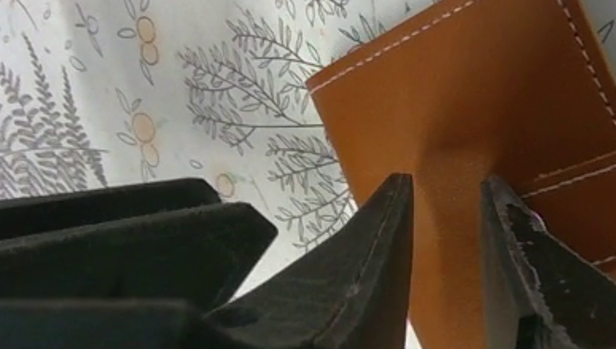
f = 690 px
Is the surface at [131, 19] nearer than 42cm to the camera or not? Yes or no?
Yes
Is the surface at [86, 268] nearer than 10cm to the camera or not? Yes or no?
No
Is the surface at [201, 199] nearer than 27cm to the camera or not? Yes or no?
Yes
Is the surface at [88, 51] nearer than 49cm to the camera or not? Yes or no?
Yes
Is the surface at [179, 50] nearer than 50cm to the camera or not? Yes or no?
Yes
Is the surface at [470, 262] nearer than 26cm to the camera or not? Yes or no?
Yes
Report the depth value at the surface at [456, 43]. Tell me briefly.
About 14.1cm from the camera.
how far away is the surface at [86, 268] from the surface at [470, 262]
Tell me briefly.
roughly 8.2cm
